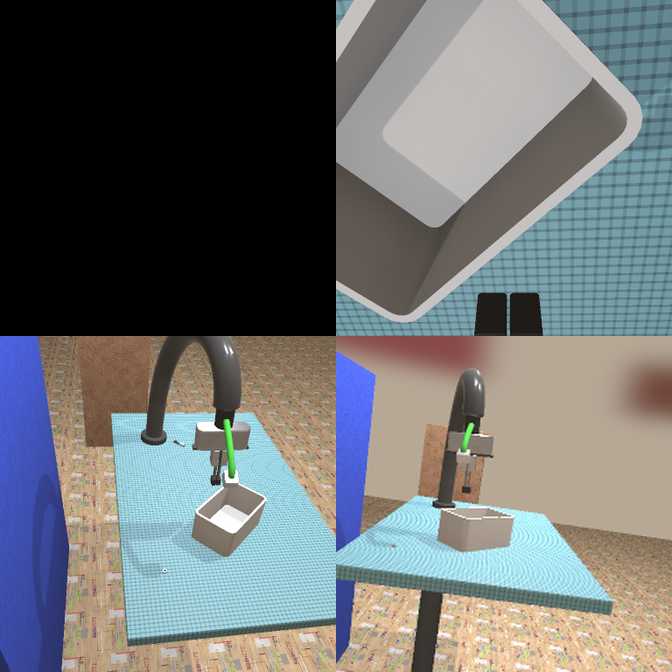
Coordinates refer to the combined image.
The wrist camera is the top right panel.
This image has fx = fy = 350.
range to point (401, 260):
9.1 inches
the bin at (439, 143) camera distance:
9.4 inches
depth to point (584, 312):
12.3 inches
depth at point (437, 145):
9.4 inches
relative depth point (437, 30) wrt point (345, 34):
3.0 inches
